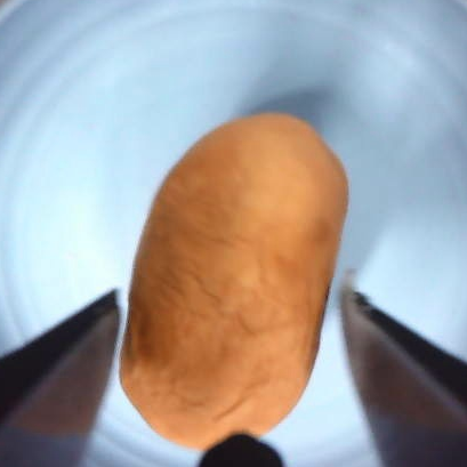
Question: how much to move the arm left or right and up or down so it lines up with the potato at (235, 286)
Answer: Right by 0.1 cm, then up by 1.3 cm

